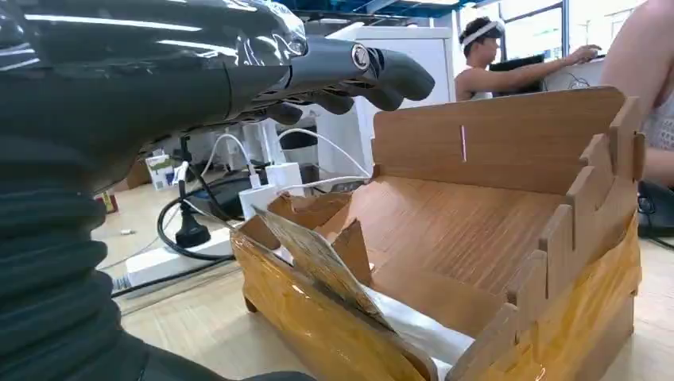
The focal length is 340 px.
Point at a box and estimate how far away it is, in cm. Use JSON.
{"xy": [445, 234], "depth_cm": 22.2}
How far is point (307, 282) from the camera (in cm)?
16.6
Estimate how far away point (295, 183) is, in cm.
42.1
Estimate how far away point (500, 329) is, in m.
0.10
